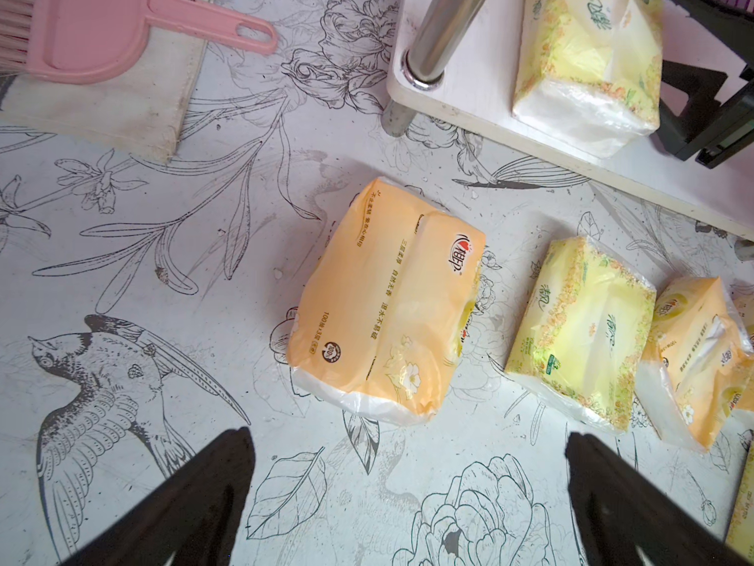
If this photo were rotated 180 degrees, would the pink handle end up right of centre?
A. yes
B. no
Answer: A
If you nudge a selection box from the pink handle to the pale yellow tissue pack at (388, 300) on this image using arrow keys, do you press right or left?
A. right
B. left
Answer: A
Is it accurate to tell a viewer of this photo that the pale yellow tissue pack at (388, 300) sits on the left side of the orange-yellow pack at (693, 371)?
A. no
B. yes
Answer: B
